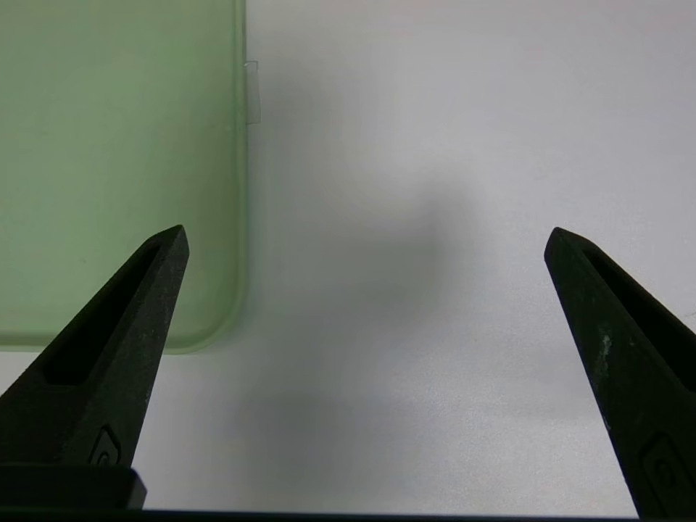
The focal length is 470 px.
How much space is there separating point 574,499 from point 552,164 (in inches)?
5.69

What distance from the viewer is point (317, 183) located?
0.222 m

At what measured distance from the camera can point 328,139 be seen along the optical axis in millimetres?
222

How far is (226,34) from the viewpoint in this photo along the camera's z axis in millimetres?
229

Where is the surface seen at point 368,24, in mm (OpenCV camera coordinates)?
(9, -112, 222)

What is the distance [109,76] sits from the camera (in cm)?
23.5

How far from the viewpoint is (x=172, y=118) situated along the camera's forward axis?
0.756 ft

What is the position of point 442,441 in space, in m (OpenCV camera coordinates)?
(0.042, 0.081, 0.211)

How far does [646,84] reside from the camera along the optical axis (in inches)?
8.15

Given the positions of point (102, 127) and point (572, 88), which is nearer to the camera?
point (572, 88)

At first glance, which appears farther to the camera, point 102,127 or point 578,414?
point 102,127

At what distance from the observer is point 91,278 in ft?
0.764

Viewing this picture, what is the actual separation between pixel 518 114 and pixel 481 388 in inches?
4.84

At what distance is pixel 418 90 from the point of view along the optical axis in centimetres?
21.8

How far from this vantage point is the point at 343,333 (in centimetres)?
21.8

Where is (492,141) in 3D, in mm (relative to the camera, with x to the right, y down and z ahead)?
(64, -53, 214)

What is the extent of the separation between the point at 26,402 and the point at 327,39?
207 mm

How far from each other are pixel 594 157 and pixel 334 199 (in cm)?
11.5

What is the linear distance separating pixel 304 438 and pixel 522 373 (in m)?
0.103

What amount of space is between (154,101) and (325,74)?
0.286 ft
